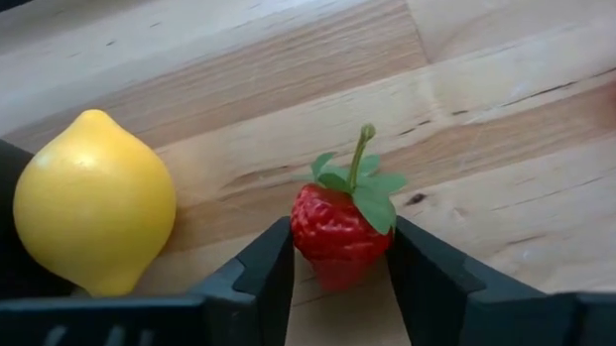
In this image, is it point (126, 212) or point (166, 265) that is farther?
point (166, 265)

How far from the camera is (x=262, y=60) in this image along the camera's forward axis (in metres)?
0.135

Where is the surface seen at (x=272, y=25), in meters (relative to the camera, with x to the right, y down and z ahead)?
(-0.015, -0.063, 0.137)

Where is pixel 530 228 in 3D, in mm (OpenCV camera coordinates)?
(73, 18, 102)

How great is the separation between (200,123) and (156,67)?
0.037 metres

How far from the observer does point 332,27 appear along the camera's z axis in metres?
0.132

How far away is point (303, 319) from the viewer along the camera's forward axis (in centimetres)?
11.1

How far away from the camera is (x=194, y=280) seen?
12.1cm

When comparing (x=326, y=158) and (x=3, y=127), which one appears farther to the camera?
(x=3, y=127)

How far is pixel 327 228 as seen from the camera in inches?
3.59

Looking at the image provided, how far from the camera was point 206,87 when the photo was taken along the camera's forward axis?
0.137 metres

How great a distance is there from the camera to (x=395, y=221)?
9.8cm

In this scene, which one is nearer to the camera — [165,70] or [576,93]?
[576,93]

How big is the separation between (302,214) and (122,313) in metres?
0.062

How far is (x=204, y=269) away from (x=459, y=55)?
0.125 meters

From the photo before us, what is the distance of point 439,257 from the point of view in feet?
0.242

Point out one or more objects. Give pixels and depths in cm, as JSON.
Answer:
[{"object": "yellow lemon", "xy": [95, 205], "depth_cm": 9.5}, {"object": "red strawberry", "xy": [337, 229], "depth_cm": 9.1}]

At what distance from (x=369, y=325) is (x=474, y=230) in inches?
1.86
